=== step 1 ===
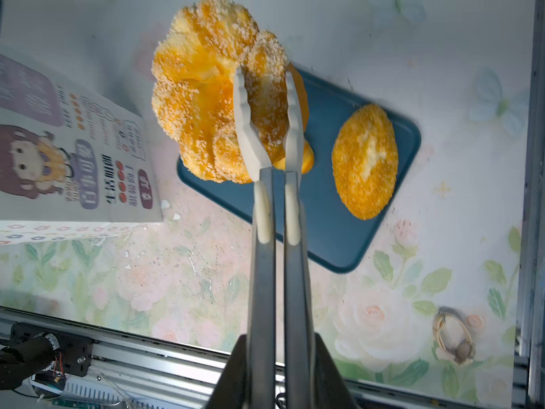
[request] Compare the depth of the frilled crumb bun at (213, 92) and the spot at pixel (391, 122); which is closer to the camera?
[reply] the frilled crumb bun at (213, 92)
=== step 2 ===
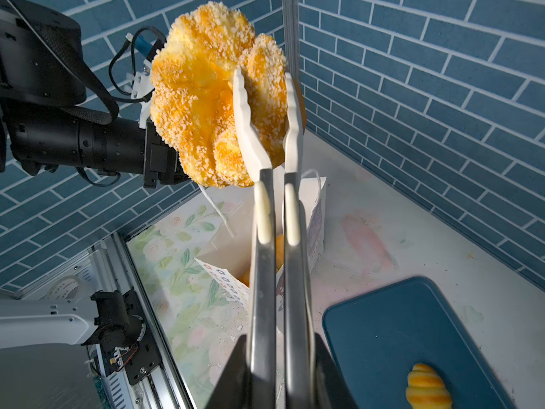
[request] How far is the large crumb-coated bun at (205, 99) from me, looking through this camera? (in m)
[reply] 0.170 m
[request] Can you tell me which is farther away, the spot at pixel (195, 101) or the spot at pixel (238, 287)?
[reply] the spot at pixel (238, 287)
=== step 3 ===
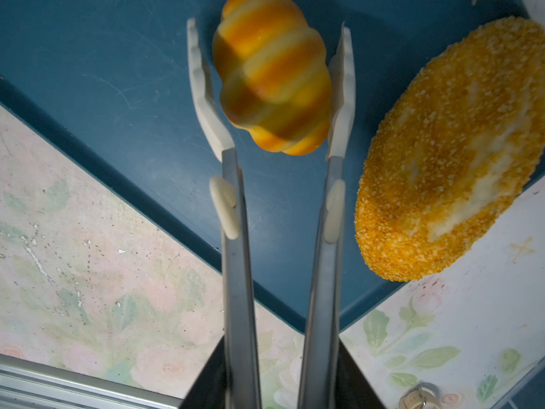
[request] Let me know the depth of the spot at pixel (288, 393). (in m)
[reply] 0.281 m
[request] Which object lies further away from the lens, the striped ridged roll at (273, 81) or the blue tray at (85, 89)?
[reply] the blue tray
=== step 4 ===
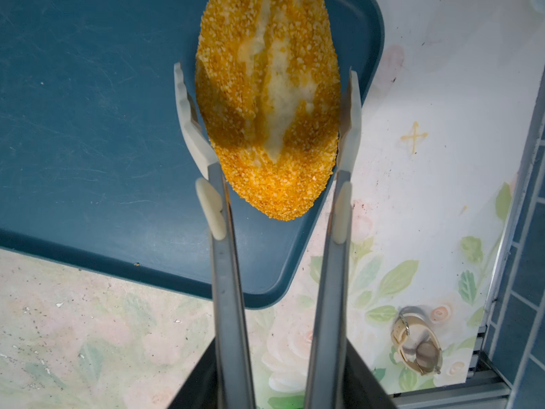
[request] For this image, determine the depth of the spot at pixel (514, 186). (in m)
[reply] 0.237 m
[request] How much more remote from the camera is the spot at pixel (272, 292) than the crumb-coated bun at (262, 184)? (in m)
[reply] 0.073 m
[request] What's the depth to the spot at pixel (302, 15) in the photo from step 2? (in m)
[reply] 0.641 m
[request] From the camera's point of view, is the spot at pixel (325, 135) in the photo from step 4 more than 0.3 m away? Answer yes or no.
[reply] no
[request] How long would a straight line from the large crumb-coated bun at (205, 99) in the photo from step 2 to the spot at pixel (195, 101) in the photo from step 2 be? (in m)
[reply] 0.008 m
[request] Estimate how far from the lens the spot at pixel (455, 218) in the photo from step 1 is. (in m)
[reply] 0.375 m
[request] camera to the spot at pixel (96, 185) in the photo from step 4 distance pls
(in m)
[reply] 0.196 m
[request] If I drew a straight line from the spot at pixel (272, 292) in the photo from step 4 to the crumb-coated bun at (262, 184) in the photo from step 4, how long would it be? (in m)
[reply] 0.124 m
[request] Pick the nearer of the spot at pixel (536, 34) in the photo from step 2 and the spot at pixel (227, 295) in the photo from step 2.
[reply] the spot at pixel (536, 34) in the photo from step 2
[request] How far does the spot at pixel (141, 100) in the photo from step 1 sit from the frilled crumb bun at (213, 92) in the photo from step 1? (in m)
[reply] 0.418 m
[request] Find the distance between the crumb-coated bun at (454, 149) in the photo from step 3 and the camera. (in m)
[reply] 0.121 m
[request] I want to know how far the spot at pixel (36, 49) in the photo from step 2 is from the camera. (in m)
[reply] 0.185 m
